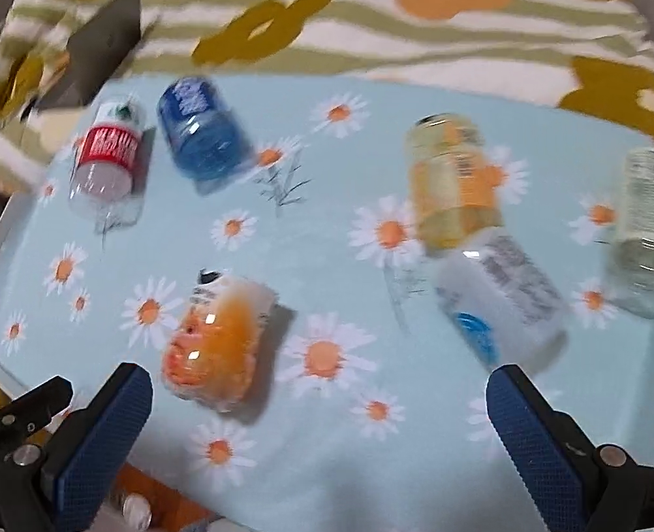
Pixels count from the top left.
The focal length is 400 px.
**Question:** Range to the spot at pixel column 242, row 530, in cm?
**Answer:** Roughly 23.1 cm.

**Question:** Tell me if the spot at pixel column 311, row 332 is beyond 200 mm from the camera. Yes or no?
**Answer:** Yes.

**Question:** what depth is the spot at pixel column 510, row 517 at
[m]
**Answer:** Roughly 0.206 m.

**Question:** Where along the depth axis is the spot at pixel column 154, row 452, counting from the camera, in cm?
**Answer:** Roughly 26.8 cm.

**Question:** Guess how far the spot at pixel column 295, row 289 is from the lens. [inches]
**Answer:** Roughly 11.8 in.

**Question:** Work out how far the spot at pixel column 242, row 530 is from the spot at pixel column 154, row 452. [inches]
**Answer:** Roughly 3.6 in.

